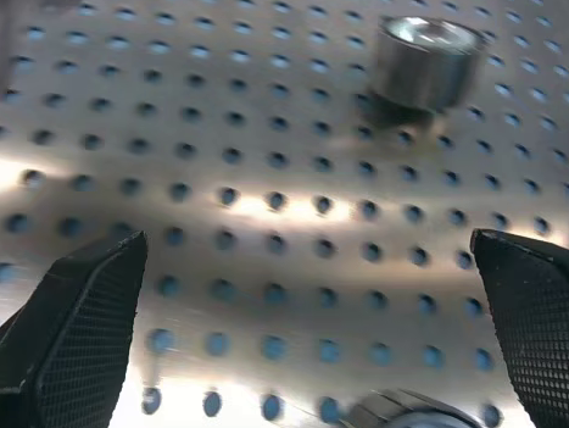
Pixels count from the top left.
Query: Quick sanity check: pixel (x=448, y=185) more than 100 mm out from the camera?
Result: Yes
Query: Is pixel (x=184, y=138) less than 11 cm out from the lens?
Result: No
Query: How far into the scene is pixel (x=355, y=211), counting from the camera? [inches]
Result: Measured from the camera, pixel (x=355, y=211) is 7.4 in away.
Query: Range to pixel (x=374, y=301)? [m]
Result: Measured from the camera, pixel (x=374, y=301) is 0.172 m away.
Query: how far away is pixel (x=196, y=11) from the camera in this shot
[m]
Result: The range from the camera to pixel (x=196, y=11) is 0.228 m.
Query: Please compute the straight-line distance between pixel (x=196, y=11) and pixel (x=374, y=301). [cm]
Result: The direct distance between pixel (x=196, y=11) and pixel (x=374, y=301) works out to 16.0 cm.
